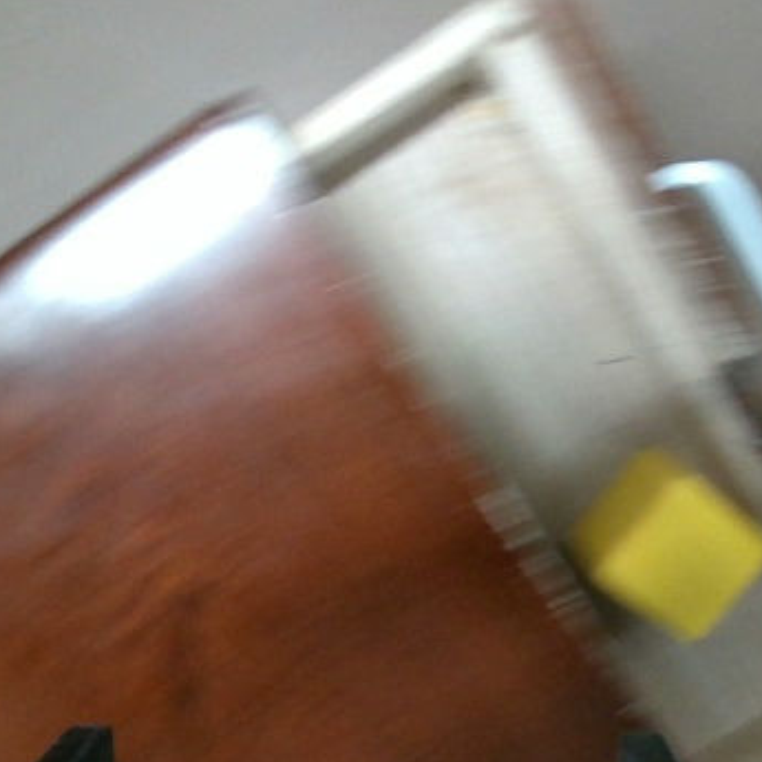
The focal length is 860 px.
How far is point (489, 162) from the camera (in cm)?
32.4
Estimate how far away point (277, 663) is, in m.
0.274
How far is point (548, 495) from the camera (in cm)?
35.7
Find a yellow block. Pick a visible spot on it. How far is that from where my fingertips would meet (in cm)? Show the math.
Where the fingertips would meet: at (368, 750), depth ≈ 16.4 cm
Yellow block: at (674, 542), depth ≈ 31.2 cm
Forward = object depth - fingertip depth = 31.2 - 16.4 = 14.8 cm
Right of the fingertips ≈ 10.2 cm
Down from the fingertips ≈ -2.0 cm
Total distance = √(forward² + right² + down²) = √(14.8² + 10.2² + (-2.0)²) = 18.1 cm
